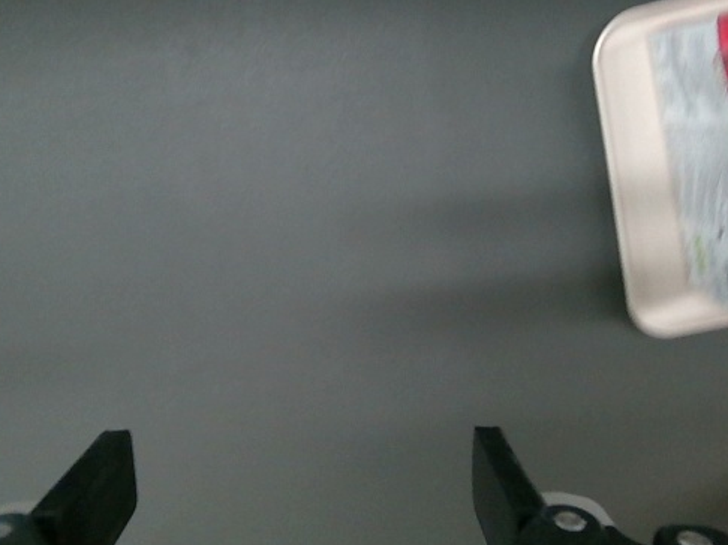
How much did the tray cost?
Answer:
Can't tell from the photo
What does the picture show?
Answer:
A plain grey surface with part of a pale, round-cornered tray at the upper right and two black gripper fingers at the bottom edge.
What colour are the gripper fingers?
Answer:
Black
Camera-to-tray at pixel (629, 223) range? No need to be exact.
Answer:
Around 49 cm.
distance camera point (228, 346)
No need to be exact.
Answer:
Roughly 53 cm from the viewpoint.
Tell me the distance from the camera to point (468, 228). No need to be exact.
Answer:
49 cm or so.
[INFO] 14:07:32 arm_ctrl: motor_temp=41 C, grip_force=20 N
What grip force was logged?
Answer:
The logged grip force was 20 N.
